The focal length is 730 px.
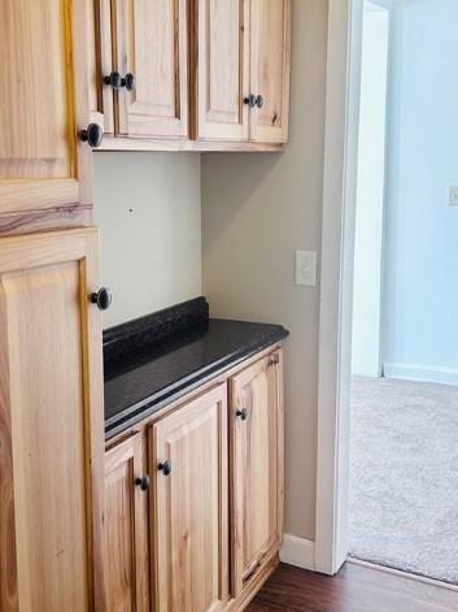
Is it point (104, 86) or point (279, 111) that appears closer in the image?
point (104, 86)

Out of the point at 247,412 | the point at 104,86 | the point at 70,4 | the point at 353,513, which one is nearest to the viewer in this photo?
the point at 70,4

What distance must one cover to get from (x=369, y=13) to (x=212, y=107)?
2897 millimetres

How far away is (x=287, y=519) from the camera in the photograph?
2769 mm

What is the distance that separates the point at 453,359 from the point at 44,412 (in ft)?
13.1

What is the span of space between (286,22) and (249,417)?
1313 millimetres

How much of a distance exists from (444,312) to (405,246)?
19.2 inches

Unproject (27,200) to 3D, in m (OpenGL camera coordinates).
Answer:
(-0.32, 0.16, -1.13)

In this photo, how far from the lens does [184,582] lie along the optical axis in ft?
6.73

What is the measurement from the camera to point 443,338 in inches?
189

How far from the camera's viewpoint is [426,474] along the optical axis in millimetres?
3517

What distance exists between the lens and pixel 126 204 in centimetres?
227

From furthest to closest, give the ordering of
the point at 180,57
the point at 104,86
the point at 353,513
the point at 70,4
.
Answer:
the point at 353,513 > the point at 180,57 > the point at 104,86 > the point at 70,4

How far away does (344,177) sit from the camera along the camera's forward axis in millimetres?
2482

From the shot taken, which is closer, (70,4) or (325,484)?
(70,4)

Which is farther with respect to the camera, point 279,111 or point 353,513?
point 353,513

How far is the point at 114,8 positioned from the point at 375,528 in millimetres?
2294

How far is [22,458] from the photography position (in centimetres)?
114

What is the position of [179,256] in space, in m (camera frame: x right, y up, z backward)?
(-0.18, 0.18, -2.62)

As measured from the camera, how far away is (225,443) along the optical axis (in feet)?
7.25

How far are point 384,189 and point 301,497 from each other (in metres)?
2.62

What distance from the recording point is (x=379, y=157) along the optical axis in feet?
15.5

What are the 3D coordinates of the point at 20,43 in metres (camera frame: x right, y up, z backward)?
(-0.32, 0.40, -1.08)
